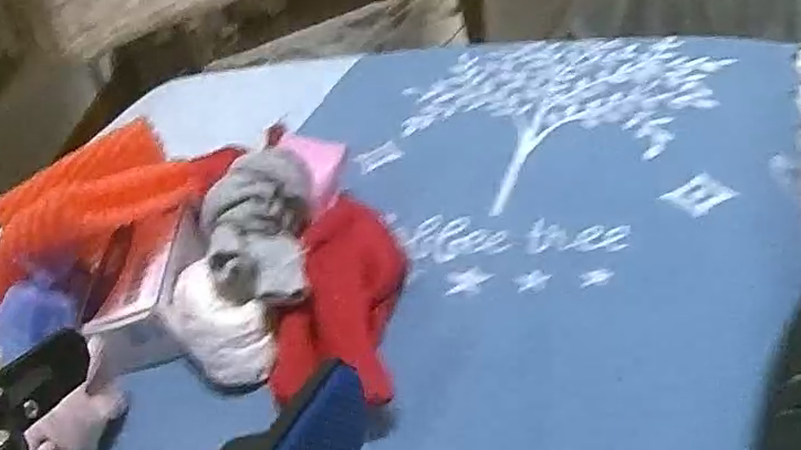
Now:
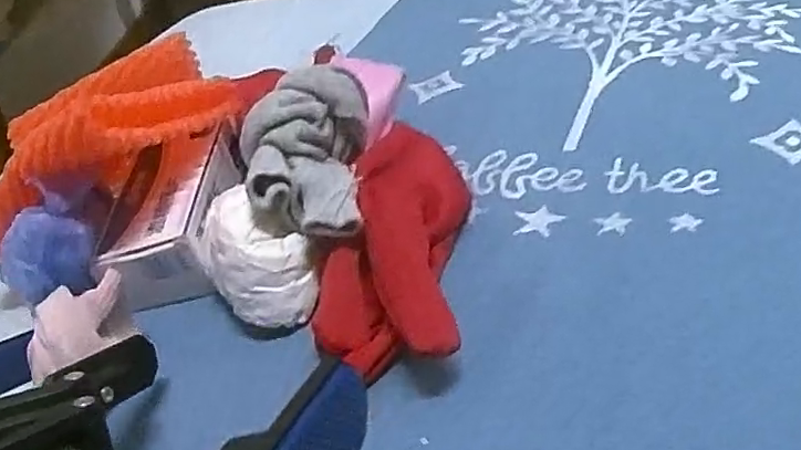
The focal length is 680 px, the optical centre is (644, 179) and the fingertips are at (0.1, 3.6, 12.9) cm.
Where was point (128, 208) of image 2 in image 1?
[107, 281]
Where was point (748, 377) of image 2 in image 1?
[650, 416]
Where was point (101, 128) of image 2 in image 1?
[78, 214]
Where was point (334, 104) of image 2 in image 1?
[281, 184]
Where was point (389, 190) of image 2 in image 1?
[334, 260]
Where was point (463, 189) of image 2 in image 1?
[399, 255]
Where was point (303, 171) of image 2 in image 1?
[256, 246]
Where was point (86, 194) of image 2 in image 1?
[69, 270]
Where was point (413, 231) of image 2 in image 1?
[354, 297]
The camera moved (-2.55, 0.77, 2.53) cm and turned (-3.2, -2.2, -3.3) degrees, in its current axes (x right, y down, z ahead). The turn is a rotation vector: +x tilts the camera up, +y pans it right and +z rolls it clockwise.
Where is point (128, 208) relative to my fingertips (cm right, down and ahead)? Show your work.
In image 1: (107, 281)
Lens distortion: too large to triangulate
Depth ≈ 23.4 cm
Right of the camera ≈ -22.6 cm
Down from the camera ≈ 1.3 cm
From the fingertips = (right, down, depth) - fingertips = (-22.6, 1.3, 23.4) - (0.1, 3.6, 12.9) = (-22.7, -2.3, 10.5) cm
Would closing now pinch that exact spot? no
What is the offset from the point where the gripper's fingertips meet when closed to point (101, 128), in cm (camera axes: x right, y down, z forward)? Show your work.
In image 1: (78, 214)
Lens distortion: too large to triangulate
Depth ≈ 18.5 cm
Right of the camera ≈ -19.5 cm
Down from the camera ≈ -1.8 cm
From the fingertips = (right, down, depth) - fingertips = (-19.5, -1.8, 18.5) - (0.1, 3.6, 12.9) = (-19.6, -5.4, 5.6) cm
Would closing now pinch that exact spot? no
